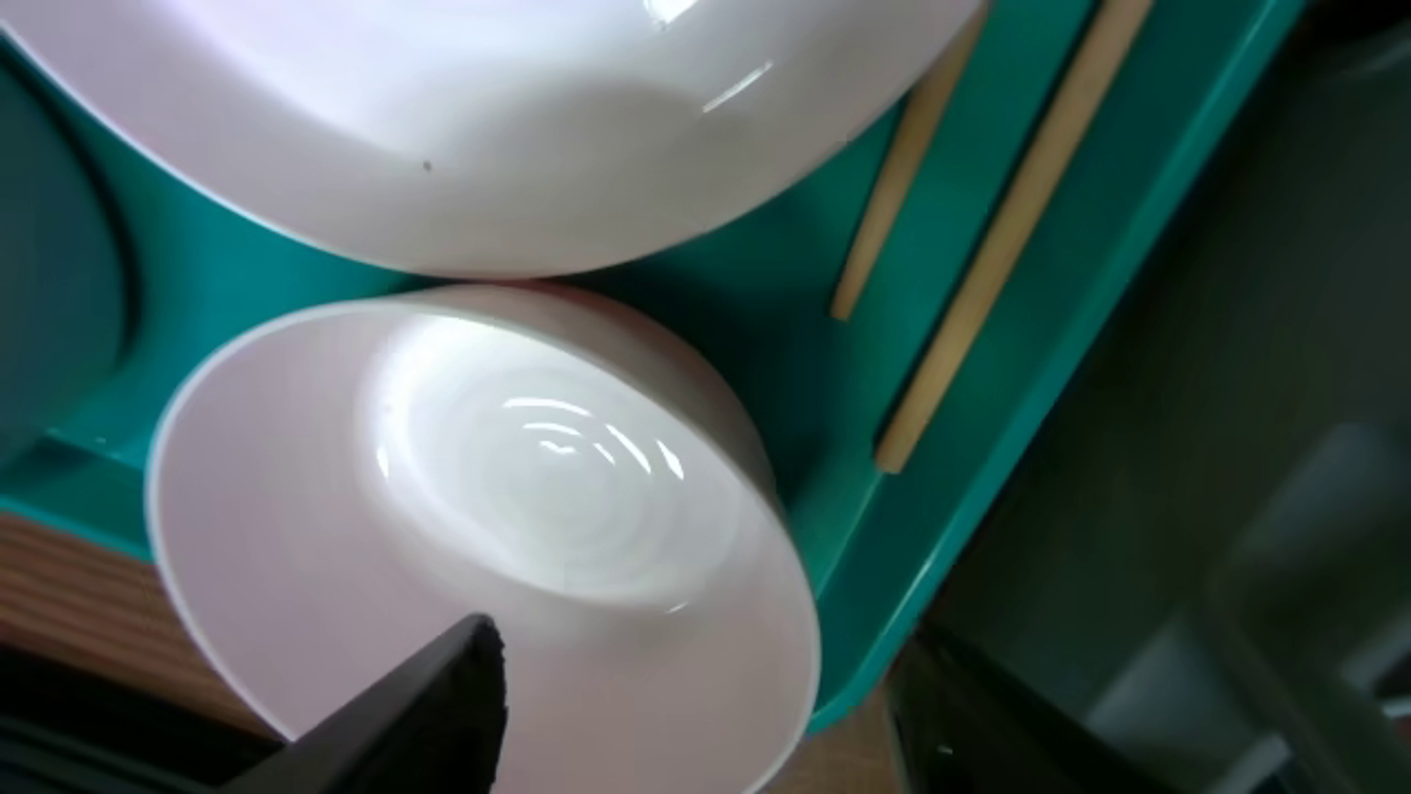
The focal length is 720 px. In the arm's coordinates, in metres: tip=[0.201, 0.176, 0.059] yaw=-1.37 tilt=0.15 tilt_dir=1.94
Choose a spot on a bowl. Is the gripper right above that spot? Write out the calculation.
Bowl: at (448, 453)
Spot straight below the gripper: (744, 429)
Gap right in the image ≈ -0.067 m
Gap up in the image ≈ -0.012 m
Image right, in the arm's axes = (cos(yaw), sin(yaw)) = (cos(-1.37), sin(-1.37)) = (0.199, -0.980)
Image up, in the arm's axes = (-sin(yaw), cos(yaw)) = (0.980, 0.199)
Move = gap right · image right + gap up · image up = -0.067 · (0.199, -0.980) + (-0.012) · (0.980, 0.199) = (-0.025, 0.063) m
New position = tip + move = (0.201, 0.176) + (-0.025, 0.063) = (0.176, 0.239) m
Length of the move = √((-0.025)² + 0.063²) = 0.068 m
Lined up (within 0.02 m)? 0.068 ≥ 0.02, so no
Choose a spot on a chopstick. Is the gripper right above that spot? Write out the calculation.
Chopstick: at (966, 301)
Spot straight below the gripper: (744, 429)
Gap right in the image ≈ 0.040 m
Gap up in the image ≈ 0.031 m
Image right, in the arm's axes = (cos(yaw), sin(yaw)) = (cos(-1.37), sin(-1.37)) = (0.199, -0.980)
Image up, in the arm's axes = (-sin(yaw), cos(yaw)) = (0.980, 0.199)
Move = gap right · image right + gap up · image up = 0.040 · (0.199, -0.980) + 0.031 · (0.980, 0.199) = (0.038, -0.033) m
New position = tip + move = (0.201, 0.176) + (0.038, -0.033) = (0.239, 0.143) m
Length of the move = √(0.038² + (-0.033)²) = 0.050 m
Lined up (within 0.02 m)? 0.050 ≥ 0.02, so no
